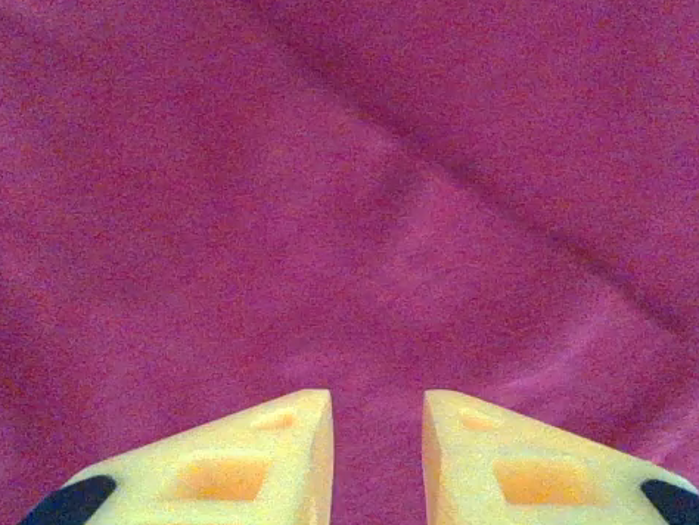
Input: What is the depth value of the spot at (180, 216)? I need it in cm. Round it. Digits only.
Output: 11
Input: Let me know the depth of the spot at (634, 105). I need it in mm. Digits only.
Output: 121
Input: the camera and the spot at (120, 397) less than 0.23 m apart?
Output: yep
